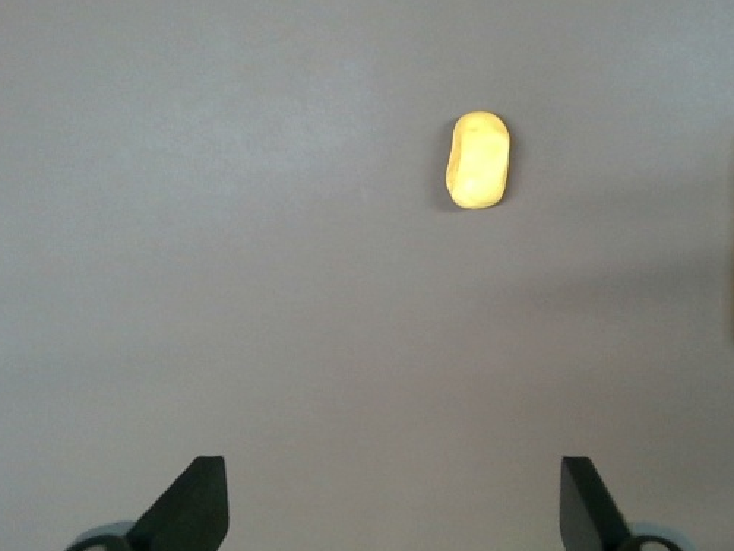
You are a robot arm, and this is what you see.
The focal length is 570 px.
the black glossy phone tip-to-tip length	black glossy phone not found
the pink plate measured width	not in the image
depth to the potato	532 mm
